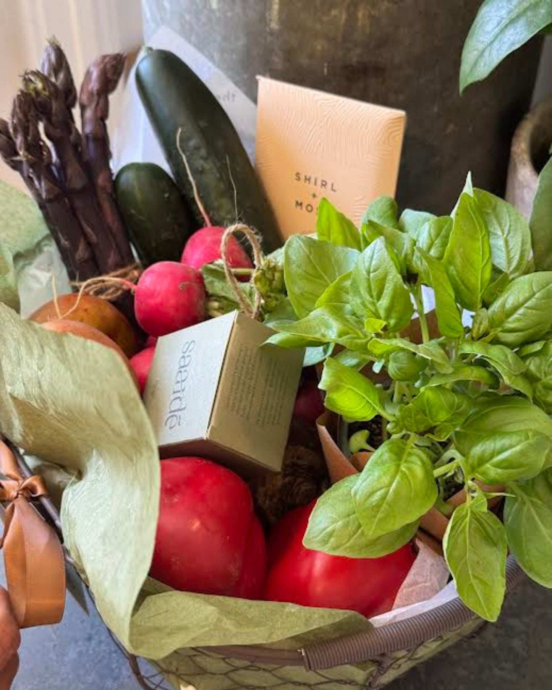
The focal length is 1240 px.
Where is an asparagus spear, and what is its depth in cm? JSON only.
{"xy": [99, 139], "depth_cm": 85.5}
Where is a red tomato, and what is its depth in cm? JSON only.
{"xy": [330, 571], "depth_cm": 65.3}
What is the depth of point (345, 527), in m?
0.605
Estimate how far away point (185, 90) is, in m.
0.896
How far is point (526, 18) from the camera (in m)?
0.743
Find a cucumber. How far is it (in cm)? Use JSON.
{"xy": [203, 146], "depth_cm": 89.4}
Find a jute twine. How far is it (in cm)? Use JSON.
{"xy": [230, 273], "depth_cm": 73.5}
